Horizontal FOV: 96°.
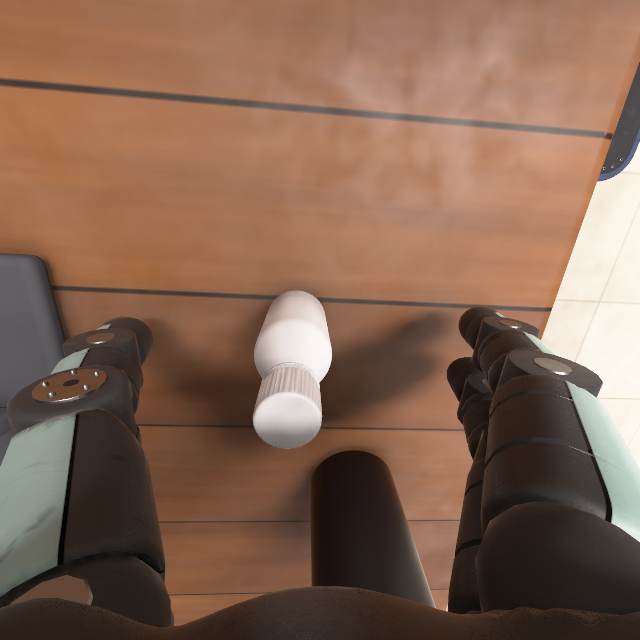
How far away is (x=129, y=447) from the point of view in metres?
0.070

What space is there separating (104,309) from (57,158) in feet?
0.269

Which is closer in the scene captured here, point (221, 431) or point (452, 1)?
point (452, 1)

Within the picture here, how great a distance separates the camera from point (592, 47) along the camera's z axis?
0.466 ft

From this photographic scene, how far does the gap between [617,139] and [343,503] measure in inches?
41.11

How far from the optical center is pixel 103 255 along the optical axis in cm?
16.5

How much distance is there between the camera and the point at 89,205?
0.510 feet

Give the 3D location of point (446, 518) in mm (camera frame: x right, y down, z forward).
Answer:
(113, 177, 255)

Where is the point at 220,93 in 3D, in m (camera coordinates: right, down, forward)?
(-0.049, -0.112, 0.141)

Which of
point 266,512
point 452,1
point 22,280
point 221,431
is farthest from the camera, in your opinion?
point 266,512

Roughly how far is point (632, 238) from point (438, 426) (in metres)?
1.398

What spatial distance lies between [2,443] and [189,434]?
0.380ft

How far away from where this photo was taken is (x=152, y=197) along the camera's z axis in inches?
6.13

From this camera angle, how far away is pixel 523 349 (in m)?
0.098

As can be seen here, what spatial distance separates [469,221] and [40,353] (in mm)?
264

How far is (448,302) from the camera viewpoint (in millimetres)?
185

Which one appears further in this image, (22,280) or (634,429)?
(634,429)

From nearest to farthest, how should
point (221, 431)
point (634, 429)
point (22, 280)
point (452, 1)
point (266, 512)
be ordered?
point (452, 1) < point (22, 280) < point (221, 431) < point (266, 512) < point (634, 429)

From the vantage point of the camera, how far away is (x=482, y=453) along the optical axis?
0.099 meters

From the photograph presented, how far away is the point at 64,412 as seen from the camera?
73 millimetres

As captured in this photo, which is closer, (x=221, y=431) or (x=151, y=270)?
(x=151, y=270)

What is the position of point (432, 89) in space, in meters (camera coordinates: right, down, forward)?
(0.057, -0.117, 0.145)

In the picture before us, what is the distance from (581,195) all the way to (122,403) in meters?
0.245
